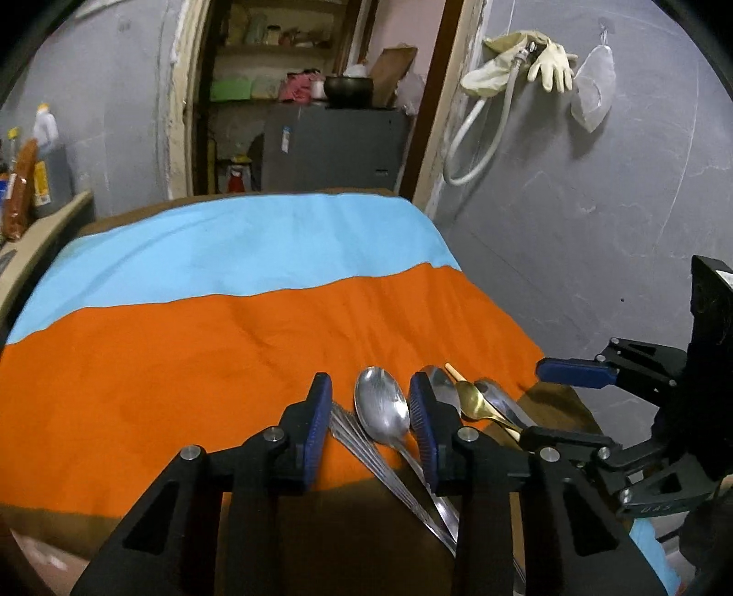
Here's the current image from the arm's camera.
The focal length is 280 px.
pixel (184, 466) distance to camera (m): 0.057
pixel (541, 180) distance from lens (m): 0.576
pixel (435, 216)/pixel (281, 217) farther from lens: pixel (435, 216)
front-most of pixel (234, 421), pixel (315, 252): pixel (234, 421)
pixel (143, 348) camera distance (m): 0.140
dist pixel (315, 252) to pixel (143, 348) (m): 0.170
